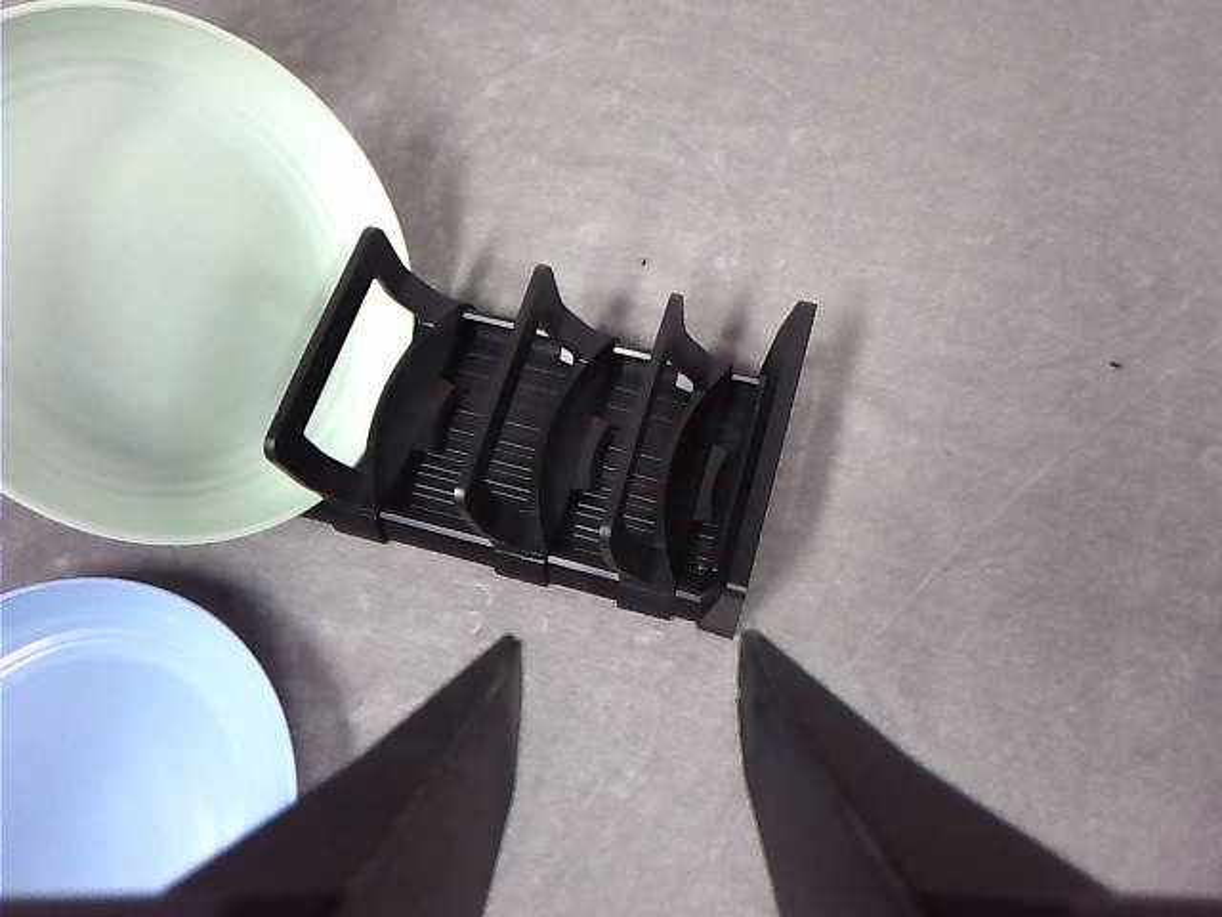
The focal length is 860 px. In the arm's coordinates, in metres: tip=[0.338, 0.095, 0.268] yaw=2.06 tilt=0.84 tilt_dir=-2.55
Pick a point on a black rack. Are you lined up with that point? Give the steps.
Black rack: at (541, 449)
Spot straight below the gripper: (691, 803)
Offset right in the picture ≈ -0.057 m
Offset up in the picture ≈ 0.132 m
Picture right, in the arm's axes = (cos(yaw), sin(yaw)) = (cos(2.06), sin(2.06)) = (-0.470, 0.883)
Picture up, in the arm's axes = (-sin(yaw), cos(yaw)) = (-0.883, -0.470)
Move = offset right · picture right + offset up · picture up = -0.057 · (-0.470, 0.883) + 0.132 · (-0.883, -0.470) = (-0.090, -0.112) m
Target = tip + move = (0.338, 0.095) + (-0.090, -0.112) = (0.248, -0.017) m
Length of the move = √((-0.090)² + (-0.112)²) = 0.144 m
Lined up (within 0.02 m)? 0.144 ≥ 0.02, so no
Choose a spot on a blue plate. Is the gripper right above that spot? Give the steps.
Blue plate: at (142, 721)
Spot straight below the gripper: (691, 803)
Offset right in the picture ≈ -0.224 m
Offset up in the picture ≈ 0.030 m
Picture right, in the arm's axes = (cos(yaw), sin(yaw)) = (cos(2.06), sin(2.06)) = (-0.470, 0.883)
Picture up, in the arm's axes = (-sin(yaw), cos(yaw)) = (-0.883, -0.470)
Move = offset right · picture right + offset up · picture up = -0.224 · (-0.470, 0.883) + 0.030 · (-0.883, -0.470) = (0.079, -0.212) m
Target = tip + move = (0.338, 0.095) + (0.079, -0.212) = (0.417, -0.117) m
Length of the move = √(0.079² + (-0.212)²) = 0.226 m
Lined up (within 0.02 m)? 0.226 ≥ 0.02, so no
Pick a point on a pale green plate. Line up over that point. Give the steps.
Pale green plate: at (193, 199)
Spot straight below the gripper: (691, 803)
Offset right in the picture ≈ -0.194 m
Offset up in the picture ≈ 0.222 m
Picture right, in the arm's axes = (cos(yaw), sin(yaw)) = (cos(2.06), sin(2.06)) = (-0.470, 0.883)
Picture up, in the arm's axes = (-sin(yaw), cos(yaw)) = (-0.883, -0.470)
Move = offset right · picture right + offset up · picture up = -0.194 · (-0.470, 0.883) + 0.222 · (-0.883, -0.470) = (-0.105, -0.276) m
Target = tip + move = (0.338, 0.095) + (-0.105, -0.276) = (0.233, -0.181) m
Length of the move = √((-0.105)² + (-0.276)²) = 0.295 m
Already lined up (within 0.02 m)? 0.295 ≥ 0.02, so no
